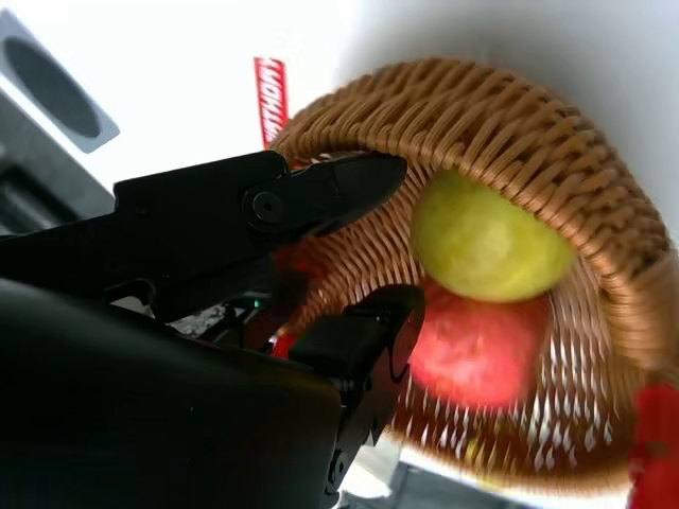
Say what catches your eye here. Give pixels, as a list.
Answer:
- basket [510,117]
- green apple [483,240]

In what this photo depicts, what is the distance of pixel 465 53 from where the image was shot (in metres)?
0.143
